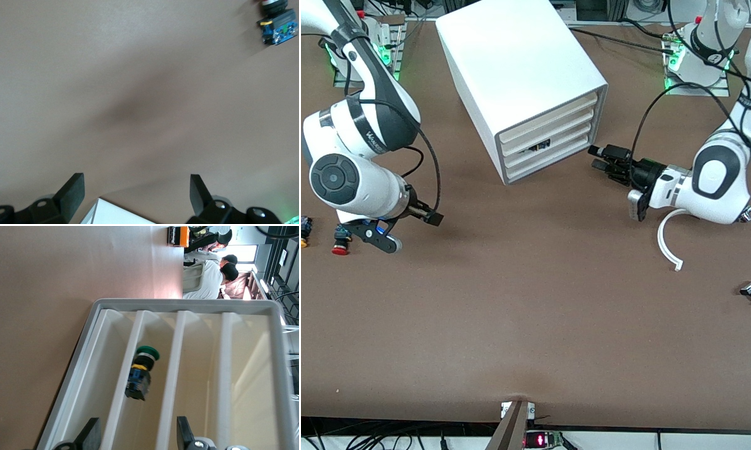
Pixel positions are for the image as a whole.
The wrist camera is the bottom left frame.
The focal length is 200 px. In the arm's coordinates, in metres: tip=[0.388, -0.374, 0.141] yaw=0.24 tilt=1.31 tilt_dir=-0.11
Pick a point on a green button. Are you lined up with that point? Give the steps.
Green button: pixel (140, 374)
Going straight down, the gripper lands at: (6, 398)
Offset right in the picture ≈ 0.111 m
Offset up in the picture ≈ -0.021 m (measured parallel to the ground, though from here the point appears above the landing spot)
Picture right, in the arm's axes = (cos(yaw), sin(yaw)) = (cos(0.24), sin(0.24)) = (0.971, 0.238)
Picture up, in the arm's axes = (-sin(yaw), cos(yaw)) = (-0.238, 0.971)
Move = offset right · picture right + offset up · picture up = 0.111 · (0.971, 0.238) + (-0.021) · (-0.238, 0.971) = (0.113, 0.006) m
Target = tip + move = (0.388, -0.374) + (0.113, 0.006) = (0.501, -0.368) m
Distance to move = √(0.113² + 0.006²) = 0.113 m
Lined up (within 0.02 m)? 0.113 ≥ 0.02, so no
